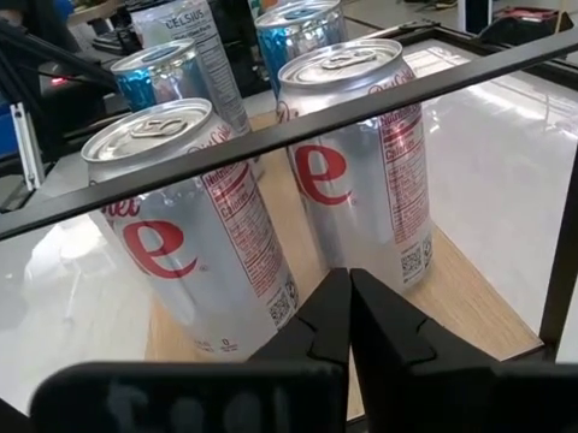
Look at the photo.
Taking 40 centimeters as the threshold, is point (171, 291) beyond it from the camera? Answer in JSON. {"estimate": false}
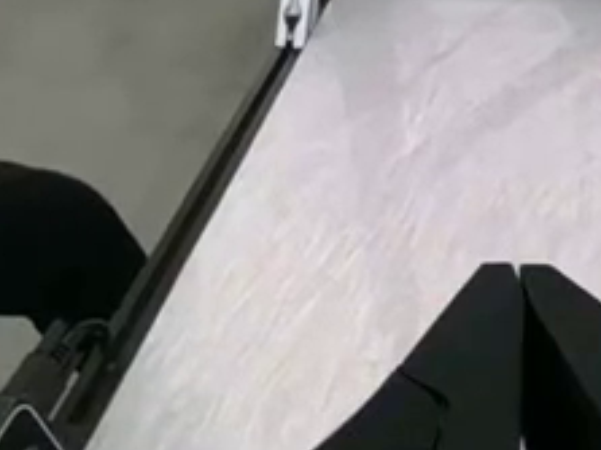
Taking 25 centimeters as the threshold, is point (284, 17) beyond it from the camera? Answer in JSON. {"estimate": true}
